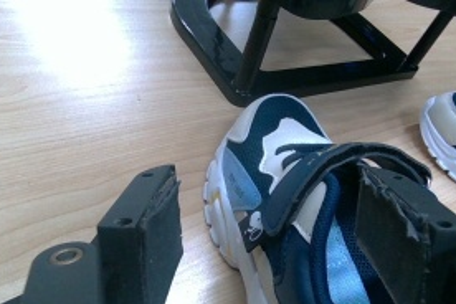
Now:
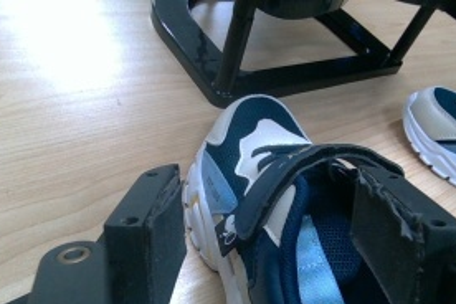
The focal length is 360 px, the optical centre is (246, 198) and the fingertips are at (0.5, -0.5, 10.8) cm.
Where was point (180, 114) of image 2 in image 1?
[200, 112]
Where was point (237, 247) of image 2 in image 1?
[261, 243]
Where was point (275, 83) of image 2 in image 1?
[290, 84]
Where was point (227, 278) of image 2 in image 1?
[248, 275]
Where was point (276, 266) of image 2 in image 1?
[306, 263]
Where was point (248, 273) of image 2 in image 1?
[274, 270]
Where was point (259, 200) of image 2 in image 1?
[288, 196]
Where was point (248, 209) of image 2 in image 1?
[276, 205]
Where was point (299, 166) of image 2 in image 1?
[329, 163]
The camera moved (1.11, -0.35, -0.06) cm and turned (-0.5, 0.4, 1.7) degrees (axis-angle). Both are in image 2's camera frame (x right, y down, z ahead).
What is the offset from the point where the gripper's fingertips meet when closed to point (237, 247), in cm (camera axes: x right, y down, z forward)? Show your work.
Same point in image 1: (261, 243)
Lens distortion: small
Without the rotation = (261, 243) rotated by (0.5, -0.4, -1.7) degrees = (260, 239)
Disparity in x = 260 − 237 = 23 px
Pixels from centre = 260 − 246 = 14 px
Depth = (focal length × move right − pixels from centre × move ahead) / disparity = (360 × 1.11 − 14 × (-0.06)) / 23 = (399.6 − (-0.84)) / 23 = 400.44 / 23 = 17.4 cm
Right of the camera = (x − centre x) × depth / focal length = (237 − 246) × 17.4 / 360 = -0.4 cm
Down from the camera = (y − centre y) × depth / focal length = (247 − 198) × 17.4 / 360 = 2.4 cm
From the fingertips = (right, down, depth) − fingertips = (-0.4, 2.4, 17.4) − (0.5, -0.5, 10.8) = (-0.9, 2.9, 6.6) cm
Is that point where the fingertips would close? no
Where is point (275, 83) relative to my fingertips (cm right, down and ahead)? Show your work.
Same point in image 1: (290, 84)
Lens distortion: small
Without the rotation = (290, 84) rotated by (0.5, -0.4, -1.7) degrees = (284, 79)
Disparity in x = 284 − 275 = 9 px, too small to triangulate
Estimated depth ≈ 33.0 cm
Right of the camera = (x − centre x) × depth / focal length = (275 − 246) × 33.0 / 360 = 2.7 cm
Down from the camera = (y − centre y) × depth / focal length = (83 − 198) × 33.0 / 360 = -10.5 cm
From the fingertips = (right, down, depth) − fingertips = (2.7, -10.5, 33.0) − (0.5, -0.5, 10.8) = (2.2, -10.0, 22.2) cm
Is that point where the fingertips would close? no
